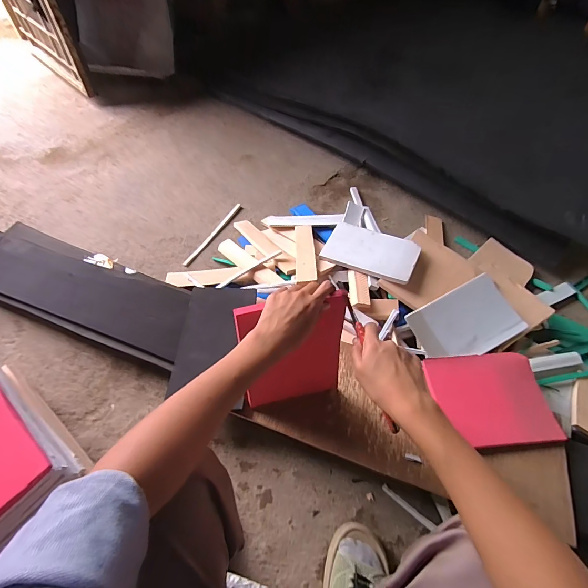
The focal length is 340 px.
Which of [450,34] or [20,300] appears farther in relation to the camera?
[450,34]

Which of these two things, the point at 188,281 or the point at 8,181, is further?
the point at 8,181

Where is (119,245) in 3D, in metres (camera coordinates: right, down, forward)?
(-0.496, -0.138, 0.958)

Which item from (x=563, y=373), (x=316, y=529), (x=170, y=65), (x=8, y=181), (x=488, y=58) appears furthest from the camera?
(x=170, y=65)

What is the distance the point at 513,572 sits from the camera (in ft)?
0.842

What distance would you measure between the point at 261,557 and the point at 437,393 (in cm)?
44.3

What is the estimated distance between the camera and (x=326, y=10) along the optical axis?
1.559 metres

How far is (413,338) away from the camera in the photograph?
0.782 m

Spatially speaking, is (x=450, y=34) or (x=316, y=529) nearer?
(x=316, y=529)

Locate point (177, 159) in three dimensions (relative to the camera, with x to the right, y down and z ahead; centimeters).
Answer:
(-42.5, -49.0, 122.7)

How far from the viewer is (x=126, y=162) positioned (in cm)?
118.8

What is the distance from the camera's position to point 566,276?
37.24 inches

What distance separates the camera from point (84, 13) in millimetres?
1570

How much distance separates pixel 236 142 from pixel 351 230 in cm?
70.4

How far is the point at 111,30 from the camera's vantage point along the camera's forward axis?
1563 mm

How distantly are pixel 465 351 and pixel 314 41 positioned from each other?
1642mm

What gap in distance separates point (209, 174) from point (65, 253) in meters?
0.536

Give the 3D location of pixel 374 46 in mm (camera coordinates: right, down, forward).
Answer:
(362, -1110, 1509)

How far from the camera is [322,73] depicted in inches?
63.64

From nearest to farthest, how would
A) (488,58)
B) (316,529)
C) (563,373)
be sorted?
(316,529) < (563,373) < (488,58)

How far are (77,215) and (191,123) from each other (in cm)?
63.4

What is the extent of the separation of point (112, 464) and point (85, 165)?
1221mm

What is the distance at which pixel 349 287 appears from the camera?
0.812m
